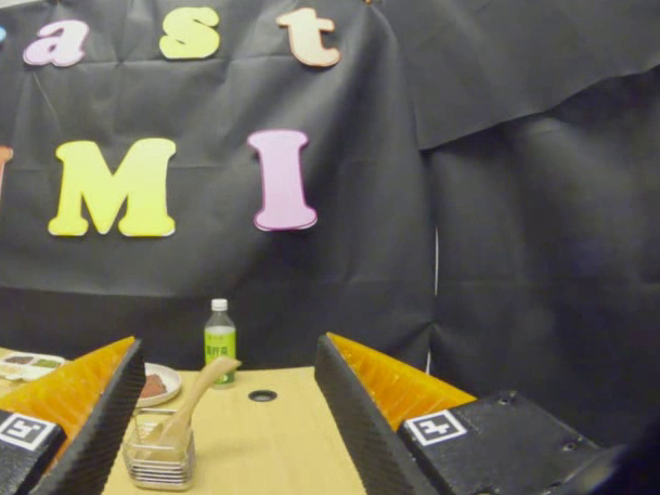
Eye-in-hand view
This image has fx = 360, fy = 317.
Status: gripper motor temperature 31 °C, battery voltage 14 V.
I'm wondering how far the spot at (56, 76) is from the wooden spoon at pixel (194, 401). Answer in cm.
~112.5 cm

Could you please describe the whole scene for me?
A gripper with two black and orange fingers is held over a light wooden table set against a black cloth backdrop. On the table are a wire basket holding a wooden utensil, a plastic bottle, and a plate with food on it. Large colourful letters are fixed to the backdrop.

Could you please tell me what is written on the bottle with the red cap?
The bottle's cap is actually white, not red.

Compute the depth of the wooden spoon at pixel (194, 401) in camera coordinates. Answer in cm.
~35.4 cm

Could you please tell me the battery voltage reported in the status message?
14 V.

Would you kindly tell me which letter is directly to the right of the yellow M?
A pink letter I.

